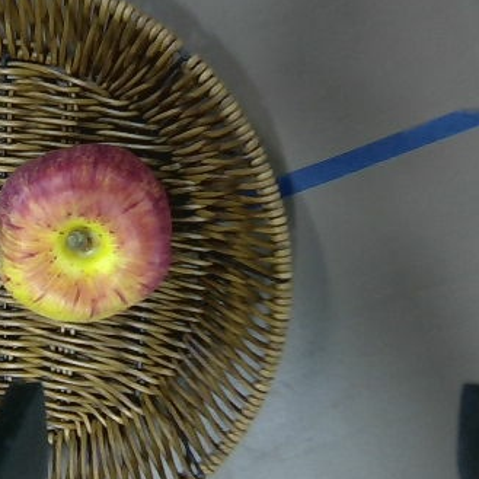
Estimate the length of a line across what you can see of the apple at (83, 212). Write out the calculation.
Actual span ≈ 6.4 cm
Edge pixels: (83, 144), (83, 321)
Span in the image = 321 - 144 = 177 px
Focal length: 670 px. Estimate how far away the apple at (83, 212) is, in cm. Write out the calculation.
Depth = focal length * actual span / span in the image = 670 * 6.4 / 177 = 24.2 cm
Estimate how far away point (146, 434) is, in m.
0.313
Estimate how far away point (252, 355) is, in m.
0.283
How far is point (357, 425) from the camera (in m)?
0.326
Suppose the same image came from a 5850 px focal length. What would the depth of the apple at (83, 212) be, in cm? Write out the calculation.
Depth = focal length * actual span / span in the image = 5850 * 6.4 / 177 = 211.5 cm
